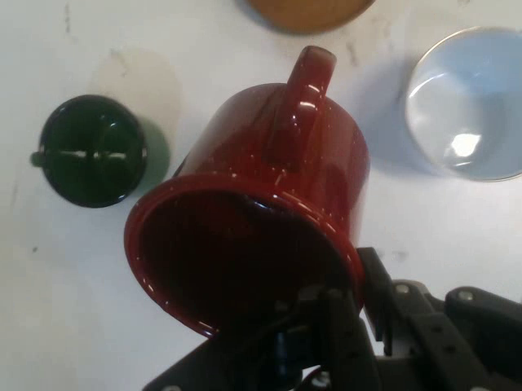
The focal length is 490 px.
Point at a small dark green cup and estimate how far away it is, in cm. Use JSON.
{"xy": [94, 151], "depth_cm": 43.5}
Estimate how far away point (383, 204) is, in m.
0.417
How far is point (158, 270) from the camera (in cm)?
19.8
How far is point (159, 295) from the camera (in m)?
0.195
